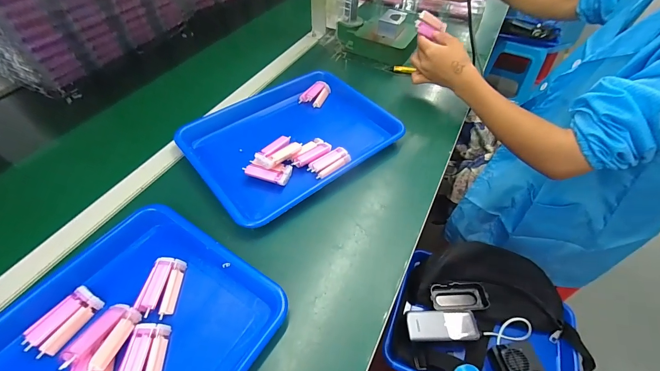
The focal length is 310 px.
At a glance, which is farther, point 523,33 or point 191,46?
point 523,33

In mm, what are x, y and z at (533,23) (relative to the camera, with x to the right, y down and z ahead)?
(1113, -885, 1671)

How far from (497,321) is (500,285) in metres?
0.07

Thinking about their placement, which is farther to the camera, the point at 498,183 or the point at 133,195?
the point at 498,183

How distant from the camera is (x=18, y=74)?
622mm

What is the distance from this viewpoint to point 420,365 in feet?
1.81

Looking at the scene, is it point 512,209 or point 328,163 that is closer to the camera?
point 328,163

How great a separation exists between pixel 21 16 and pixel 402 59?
0.73 meters

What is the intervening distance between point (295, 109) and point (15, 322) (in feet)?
1.61

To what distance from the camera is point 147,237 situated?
0.41m

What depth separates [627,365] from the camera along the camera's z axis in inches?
45.84

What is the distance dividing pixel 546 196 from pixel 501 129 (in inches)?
8.09

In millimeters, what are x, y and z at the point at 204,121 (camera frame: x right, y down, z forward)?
(-220, -112, 537)

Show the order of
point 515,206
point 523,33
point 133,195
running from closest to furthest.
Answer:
point 133,195
point 515,206
point 523,33

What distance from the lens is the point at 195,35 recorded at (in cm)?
90.5

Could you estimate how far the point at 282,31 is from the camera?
3.660ft

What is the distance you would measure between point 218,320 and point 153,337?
65 mm

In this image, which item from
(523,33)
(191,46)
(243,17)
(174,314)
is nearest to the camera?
(174,314)

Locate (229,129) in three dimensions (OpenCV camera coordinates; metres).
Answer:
(-0.184, -0.103, 0.562)

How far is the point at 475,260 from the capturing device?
637 mm

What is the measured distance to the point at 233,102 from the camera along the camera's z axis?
59.4 centimetres

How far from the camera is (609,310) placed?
1.55 metres

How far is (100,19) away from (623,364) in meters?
1.99
